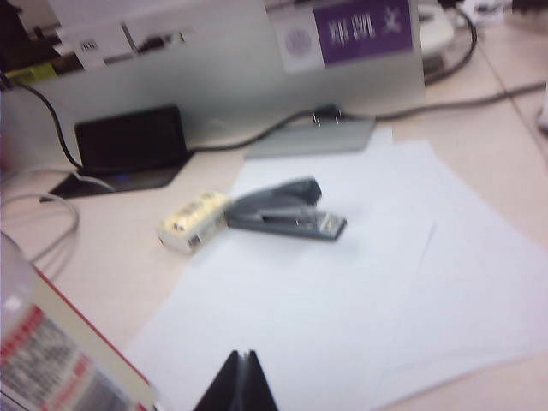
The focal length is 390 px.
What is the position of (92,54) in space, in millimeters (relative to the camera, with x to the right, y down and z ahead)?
(-431, -346, 903)

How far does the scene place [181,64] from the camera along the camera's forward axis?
62.1 cm

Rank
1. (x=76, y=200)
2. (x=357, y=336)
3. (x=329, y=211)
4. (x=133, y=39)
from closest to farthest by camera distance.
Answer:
(x=357, y=336) → (x=329, y=211) → (x=76, y=200) → (x=133, y=39)

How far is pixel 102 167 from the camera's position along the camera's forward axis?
0.71m

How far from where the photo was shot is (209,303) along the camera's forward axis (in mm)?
352

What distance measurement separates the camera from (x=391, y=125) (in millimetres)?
541

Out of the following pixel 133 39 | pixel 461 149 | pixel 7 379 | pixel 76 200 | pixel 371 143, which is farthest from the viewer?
pixel 133 39

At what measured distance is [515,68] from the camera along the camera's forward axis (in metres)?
0.58

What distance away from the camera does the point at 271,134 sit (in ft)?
2.05

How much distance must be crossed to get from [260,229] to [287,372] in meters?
0.17

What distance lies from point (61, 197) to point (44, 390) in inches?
23.68

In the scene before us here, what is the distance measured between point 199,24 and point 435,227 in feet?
1.90

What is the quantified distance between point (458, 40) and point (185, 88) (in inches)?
20.40

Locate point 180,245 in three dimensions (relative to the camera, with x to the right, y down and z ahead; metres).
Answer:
(-0.106, 0.044, 0.420)

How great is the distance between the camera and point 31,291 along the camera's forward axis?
0.468 feet

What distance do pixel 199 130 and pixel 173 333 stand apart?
430 millimetres

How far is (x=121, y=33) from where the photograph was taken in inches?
32.03

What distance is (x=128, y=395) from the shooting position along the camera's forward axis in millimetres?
175

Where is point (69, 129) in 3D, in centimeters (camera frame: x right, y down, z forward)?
(-40.2, -14.4, 75.2)

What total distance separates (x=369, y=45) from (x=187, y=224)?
342mm

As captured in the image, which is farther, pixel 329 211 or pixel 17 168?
pixel 17 168

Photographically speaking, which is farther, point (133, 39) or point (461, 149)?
point (133, 39)

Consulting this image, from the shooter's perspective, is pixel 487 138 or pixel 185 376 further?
pixel 487 138
